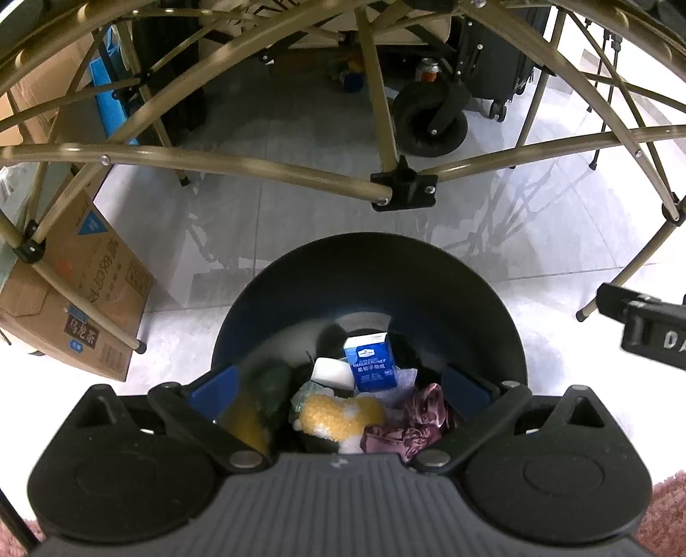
depth of pixel (187, 257) - 23.2 inches
pixel (284, 226) distance to camera - 24.3 inches
measured distance pixel (388, 219) to pixel (187, 257) - 16.1 inches
pixel (162, 345) ↔ pixel (284, 226) distance - 12.8 inches
